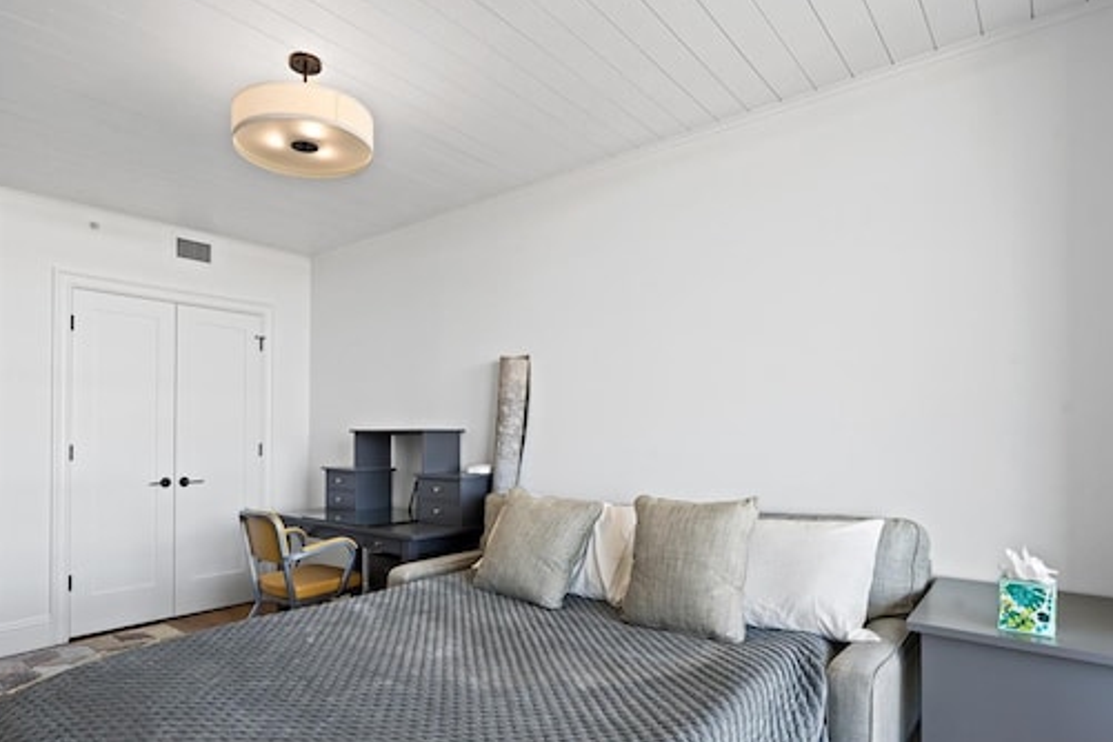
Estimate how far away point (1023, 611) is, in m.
1.828
